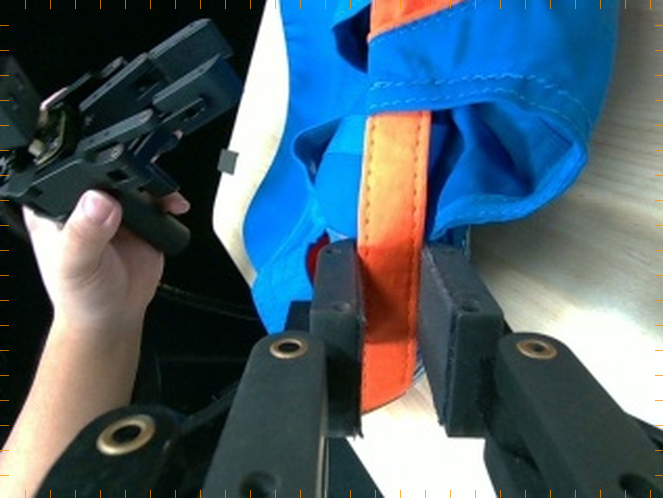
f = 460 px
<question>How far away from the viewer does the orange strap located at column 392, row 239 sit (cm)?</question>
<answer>approximately 11.0 centimeters</answer>
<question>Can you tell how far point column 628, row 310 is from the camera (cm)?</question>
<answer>approximately 11.1 centimeters</answer>
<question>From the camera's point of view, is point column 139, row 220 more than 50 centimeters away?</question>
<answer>no</answer>
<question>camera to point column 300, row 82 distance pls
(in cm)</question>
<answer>approximately 26.7 centimeters</answer>
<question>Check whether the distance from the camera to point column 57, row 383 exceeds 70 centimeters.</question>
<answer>no</answer>
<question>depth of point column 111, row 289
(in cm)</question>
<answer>approximately 28.5 centimeters</answer>
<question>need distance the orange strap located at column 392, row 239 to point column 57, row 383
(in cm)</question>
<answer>approximately 29.2 centimeters</answer>
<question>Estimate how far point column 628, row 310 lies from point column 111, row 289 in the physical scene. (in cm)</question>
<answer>approximately 27.3 centimeters</answer>
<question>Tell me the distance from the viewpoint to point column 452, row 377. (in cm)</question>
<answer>approximately 7.9 centimeters</answer>
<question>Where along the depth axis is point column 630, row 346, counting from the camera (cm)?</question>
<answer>approximately 10.9 centimeters</answer>
